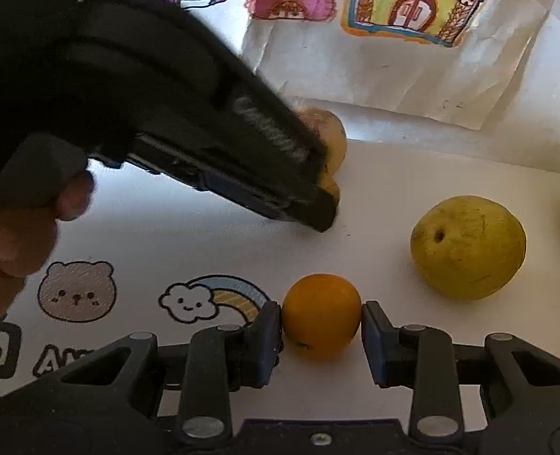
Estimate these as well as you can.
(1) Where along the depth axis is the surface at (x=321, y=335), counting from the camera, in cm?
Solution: That's 13.2 centimeters.
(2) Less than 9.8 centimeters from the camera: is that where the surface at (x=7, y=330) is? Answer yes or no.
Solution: no
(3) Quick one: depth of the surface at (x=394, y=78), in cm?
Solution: That's 23.2 centimeters.
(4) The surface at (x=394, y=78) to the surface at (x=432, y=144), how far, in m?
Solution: approx 0.071 meters
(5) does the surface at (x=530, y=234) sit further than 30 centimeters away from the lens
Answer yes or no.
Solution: no
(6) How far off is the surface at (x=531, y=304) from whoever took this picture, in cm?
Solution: Roughly 20.3 centimeters.
